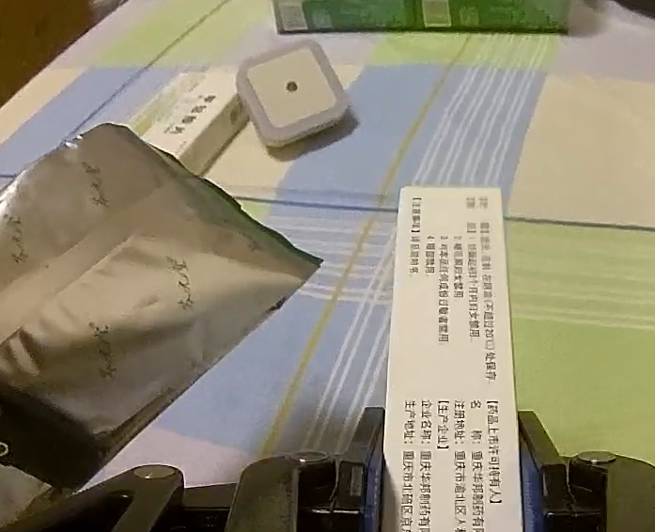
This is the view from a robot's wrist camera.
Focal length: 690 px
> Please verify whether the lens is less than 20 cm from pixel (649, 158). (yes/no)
No
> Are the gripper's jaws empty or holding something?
Holding something
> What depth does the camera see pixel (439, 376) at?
Roughly 12 cm from the viewpoint.
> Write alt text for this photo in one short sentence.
A black gripper holds a white box with Chinese text above a checked tablecloth with other packages on it.
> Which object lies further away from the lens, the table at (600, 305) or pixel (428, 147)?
pixel (428, 147)
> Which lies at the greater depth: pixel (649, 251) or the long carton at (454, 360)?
That would be pixel (649, 251).
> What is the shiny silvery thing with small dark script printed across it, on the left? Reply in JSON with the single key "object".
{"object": "foil packet"}
